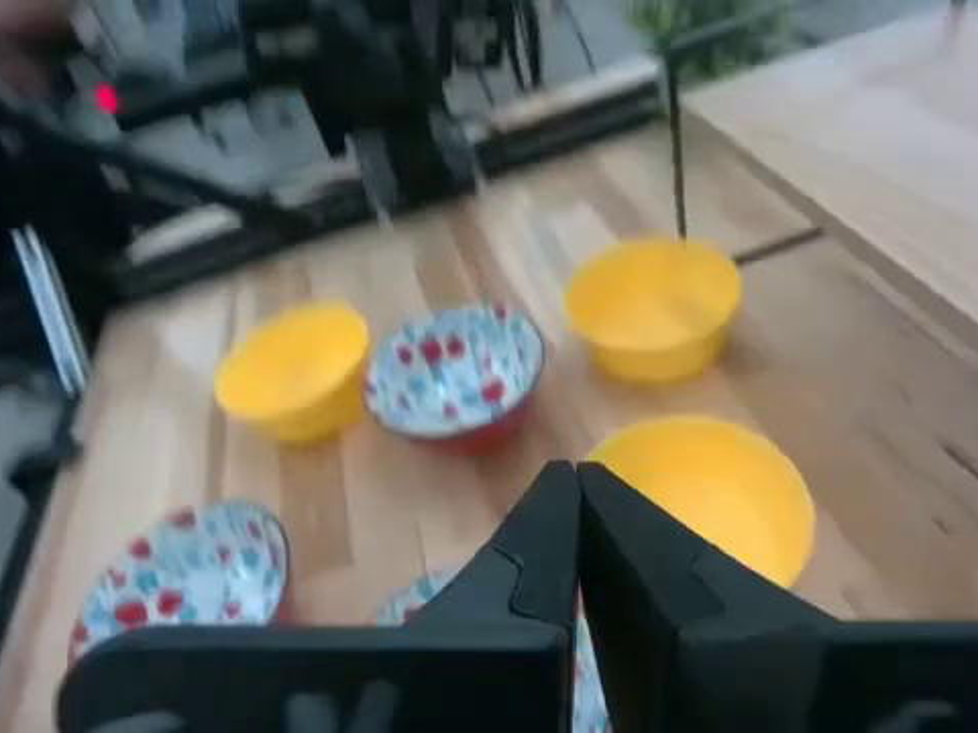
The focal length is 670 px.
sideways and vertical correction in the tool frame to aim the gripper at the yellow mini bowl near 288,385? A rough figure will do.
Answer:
The alignment correction needed for the yellow mini bowl near 288,385 in the gripper frame is 181 millimetres to the left and 135 millimetres down.
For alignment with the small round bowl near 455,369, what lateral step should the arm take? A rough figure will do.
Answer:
Around 49 millimetres to the left.
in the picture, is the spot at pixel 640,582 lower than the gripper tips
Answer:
Yes.
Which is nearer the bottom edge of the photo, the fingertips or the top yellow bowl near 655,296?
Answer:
The fingertips are nearer the bottom of the photo than the top yellow bowl near 655,296.
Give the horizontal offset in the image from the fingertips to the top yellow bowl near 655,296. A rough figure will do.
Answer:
Something like 97 millimetres to the right.
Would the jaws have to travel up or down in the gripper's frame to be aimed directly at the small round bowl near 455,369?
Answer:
In the end effector's frame, pointing straight at the small round bowl near 455,369 requires the gripper to move down.
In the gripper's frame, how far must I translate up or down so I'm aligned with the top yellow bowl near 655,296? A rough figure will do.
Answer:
The up/down offset of the top yellow bowl near 655,296 from the tool axis, in the tool frame, is 65 millimetres down.
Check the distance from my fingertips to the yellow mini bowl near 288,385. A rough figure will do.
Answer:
The fingertips are 441 millimetres from the yellow mini bowl near 288,385.
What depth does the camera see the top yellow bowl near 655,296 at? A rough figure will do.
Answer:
I'd say 490 millimetres.
